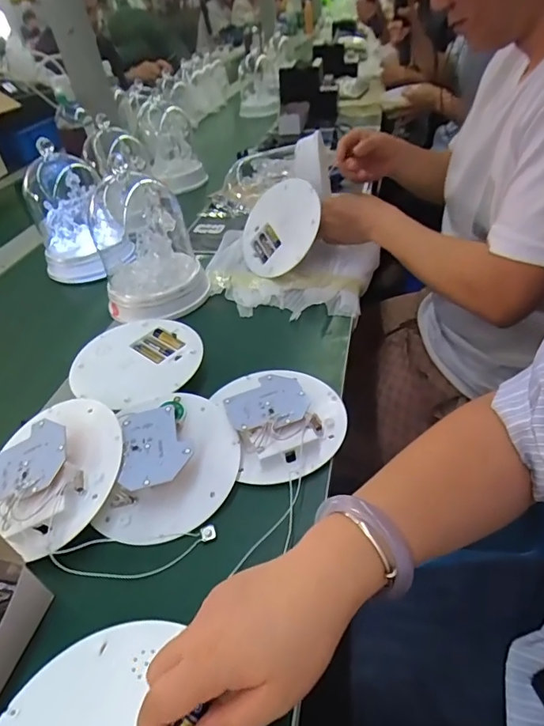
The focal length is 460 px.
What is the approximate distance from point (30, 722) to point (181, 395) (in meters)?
0.28

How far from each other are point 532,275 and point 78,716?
536 mm

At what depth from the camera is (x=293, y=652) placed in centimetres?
24.5

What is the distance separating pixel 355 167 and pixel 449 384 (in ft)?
1.13

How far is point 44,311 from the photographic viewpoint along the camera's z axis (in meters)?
0.76

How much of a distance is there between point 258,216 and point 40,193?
1.097ft

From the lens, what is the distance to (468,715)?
0.41 meters

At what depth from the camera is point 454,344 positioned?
0.71 m

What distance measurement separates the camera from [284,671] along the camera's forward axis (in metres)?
0.24

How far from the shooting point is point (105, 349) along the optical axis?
1.786ft

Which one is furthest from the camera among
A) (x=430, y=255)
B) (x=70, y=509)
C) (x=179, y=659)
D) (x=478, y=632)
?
(x=430, y=255)

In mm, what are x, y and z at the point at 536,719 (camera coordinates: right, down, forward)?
(194, 261, 337)

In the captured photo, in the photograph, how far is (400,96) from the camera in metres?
1.21

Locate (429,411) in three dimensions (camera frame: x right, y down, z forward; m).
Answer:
(0.241, 0.074, 0.702)

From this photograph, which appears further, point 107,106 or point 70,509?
point 107,106

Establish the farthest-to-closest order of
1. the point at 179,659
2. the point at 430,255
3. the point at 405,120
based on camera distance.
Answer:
the point at 405,120 > the point at 430,255 > the point at 179,659

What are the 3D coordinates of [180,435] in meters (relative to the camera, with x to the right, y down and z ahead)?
(-0.089, 0.070, 0.448)

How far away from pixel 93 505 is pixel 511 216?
1.661ft

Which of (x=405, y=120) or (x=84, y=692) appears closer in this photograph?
(x=84, y=692)

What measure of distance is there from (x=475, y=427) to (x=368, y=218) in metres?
0.41

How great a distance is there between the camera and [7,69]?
48.87 inches

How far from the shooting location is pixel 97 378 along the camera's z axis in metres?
0.51

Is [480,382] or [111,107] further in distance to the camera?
[111,107]
